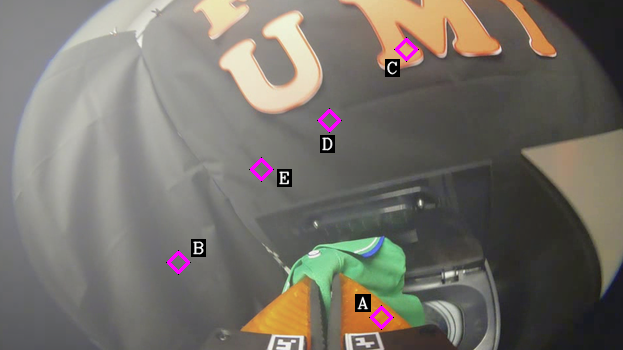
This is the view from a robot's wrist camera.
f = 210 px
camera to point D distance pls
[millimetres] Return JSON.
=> {"result_mm": 592}
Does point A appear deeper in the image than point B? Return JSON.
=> {"result": false}
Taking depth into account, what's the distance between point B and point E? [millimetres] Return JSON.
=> {"result_mm": 496}
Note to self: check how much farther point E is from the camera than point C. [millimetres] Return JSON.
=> {"result_mm": 369}
